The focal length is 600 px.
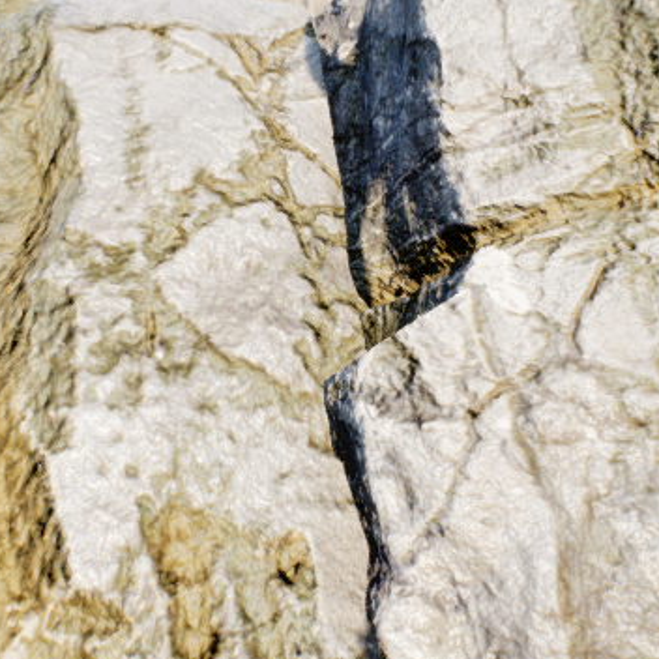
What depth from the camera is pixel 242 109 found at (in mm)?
5906

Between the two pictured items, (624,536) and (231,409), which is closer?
(624,536)

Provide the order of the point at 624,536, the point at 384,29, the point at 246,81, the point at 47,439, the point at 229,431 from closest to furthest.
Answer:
the point at 624,536, the point at 47,439, the point at 229,431, the point at 384,29, the point at 246,81

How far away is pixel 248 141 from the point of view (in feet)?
18.8

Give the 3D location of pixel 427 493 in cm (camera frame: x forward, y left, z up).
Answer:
(393, -60, -97)

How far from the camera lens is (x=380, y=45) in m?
5.67

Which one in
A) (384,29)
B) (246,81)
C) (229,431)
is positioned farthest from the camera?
(246,81)

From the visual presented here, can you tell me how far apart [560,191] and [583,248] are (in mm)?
461

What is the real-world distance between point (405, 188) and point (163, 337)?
7.65 feet

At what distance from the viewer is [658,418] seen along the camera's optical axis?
146 inches

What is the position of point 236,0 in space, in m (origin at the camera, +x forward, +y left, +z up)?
(6.88, 1.16, 4.09)

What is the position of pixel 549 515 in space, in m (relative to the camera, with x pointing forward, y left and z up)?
(3.63, -1.23, -1.01)

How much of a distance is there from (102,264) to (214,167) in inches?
58.8

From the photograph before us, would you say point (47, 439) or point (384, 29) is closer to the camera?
point (47, 439)

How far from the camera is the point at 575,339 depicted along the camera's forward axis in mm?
3891

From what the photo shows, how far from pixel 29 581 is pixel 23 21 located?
519cm

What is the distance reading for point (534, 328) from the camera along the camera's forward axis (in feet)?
13.0

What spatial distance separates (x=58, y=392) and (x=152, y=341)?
2.39 ft

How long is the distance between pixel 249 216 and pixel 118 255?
1.27 m

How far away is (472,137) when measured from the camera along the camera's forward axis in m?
4.39

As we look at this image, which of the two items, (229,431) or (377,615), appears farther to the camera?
(229,431)

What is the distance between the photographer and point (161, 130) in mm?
5361

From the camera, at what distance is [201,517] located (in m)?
3.94
